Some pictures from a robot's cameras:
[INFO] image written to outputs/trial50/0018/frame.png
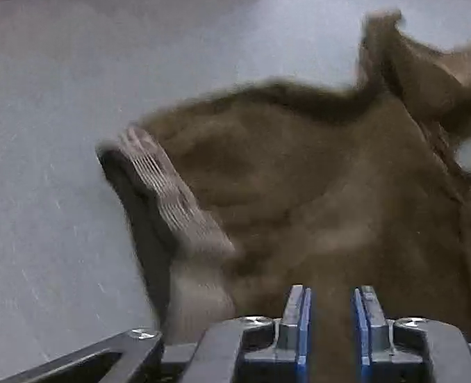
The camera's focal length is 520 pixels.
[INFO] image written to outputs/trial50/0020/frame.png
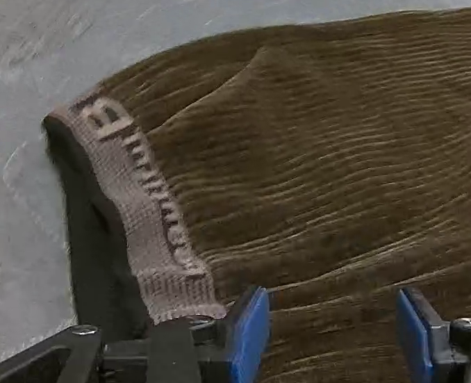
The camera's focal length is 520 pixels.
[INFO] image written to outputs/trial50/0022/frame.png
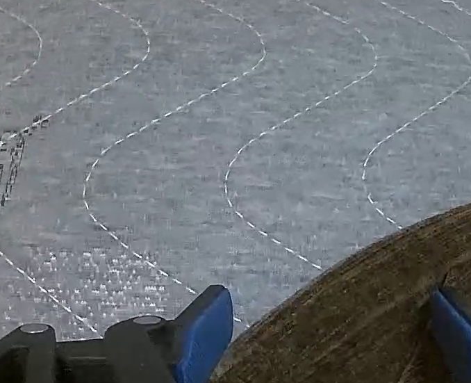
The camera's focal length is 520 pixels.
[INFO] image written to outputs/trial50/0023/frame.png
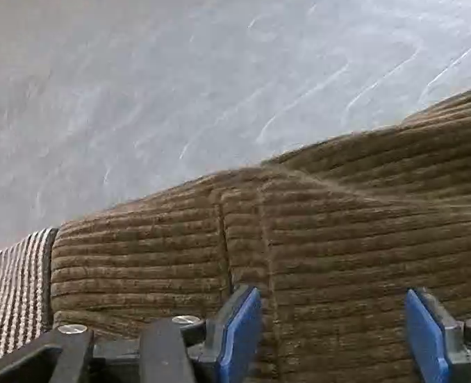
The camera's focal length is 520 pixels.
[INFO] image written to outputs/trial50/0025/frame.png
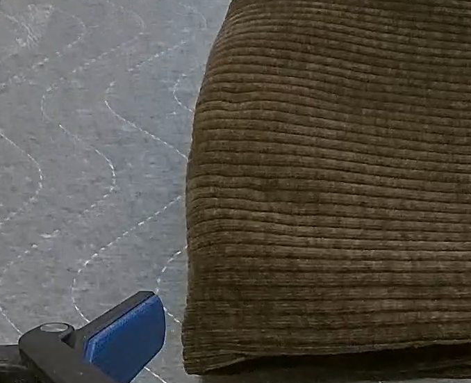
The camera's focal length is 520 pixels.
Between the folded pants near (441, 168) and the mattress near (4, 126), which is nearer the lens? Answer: The folded pants is nearer the lens.
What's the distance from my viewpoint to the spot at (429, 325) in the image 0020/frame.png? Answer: Maybe 10 centimeters.
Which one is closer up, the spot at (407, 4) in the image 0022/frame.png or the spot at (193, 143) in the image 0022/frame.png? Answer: The spot at (193, 143) in the image 0022/frame.png, by the look of it.
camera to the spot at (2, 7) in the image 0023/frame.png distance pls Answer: Maybe 67 centimeters.
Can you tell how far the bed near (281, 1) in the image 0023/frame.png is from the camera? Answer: Roughly 45 centimeters.
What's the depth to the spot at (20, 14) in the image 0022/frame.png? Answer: Depth: 25 centimeters.
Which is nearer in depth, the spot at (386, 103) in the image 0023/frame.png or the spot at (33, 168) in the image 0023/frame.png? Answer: The closer one is the spot at (386, 103) in the image 0023/frame.png.
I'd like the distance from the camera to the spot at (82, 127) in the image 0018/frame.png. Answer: About 51 centimeters.
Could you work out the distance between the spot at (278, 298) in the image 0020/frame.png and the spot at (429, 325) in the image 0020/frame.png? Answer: Roughly 12 centimeters.
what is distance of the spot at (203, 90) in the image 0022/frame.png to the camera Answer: Roughly 22 centimeters from the viewpoint.
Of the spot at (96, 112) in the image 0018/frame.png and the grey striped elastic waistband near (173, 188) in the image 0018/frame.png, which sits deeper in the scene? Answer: That's the spot at (96, 112) in the image 0018/frame.png.
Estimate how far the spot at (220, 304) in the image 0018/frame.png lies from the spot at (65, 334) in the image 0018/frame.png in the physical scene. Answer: I'd say 11 centimeters.
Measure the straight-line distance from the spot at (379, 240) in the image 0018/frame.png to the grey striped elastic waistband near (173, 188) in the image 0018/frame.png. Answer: Just about 17 centimeters.
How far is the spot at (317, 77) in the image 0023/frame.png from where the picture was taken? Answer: Approximately 35 centimeters.
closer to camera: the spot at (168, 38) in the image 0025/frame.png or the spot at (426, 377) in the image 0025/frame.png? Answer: The nearer one is the spot at (426, 377) in the image 0025/frame.png.
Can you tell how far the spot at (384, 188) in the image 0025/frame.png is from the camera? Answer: That's 23 centimeters.
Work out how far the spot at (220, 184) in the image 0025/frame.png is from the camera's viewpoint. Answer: That's 23 centimeters.
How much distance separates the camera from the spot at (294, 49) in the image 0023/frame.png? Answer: The camera is 38 centimeters from the spot at (294, 49) in the image 0023/frame.png.
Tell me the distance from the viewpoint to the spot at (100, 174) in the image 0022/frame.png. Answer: Looks like 20 centimeters.
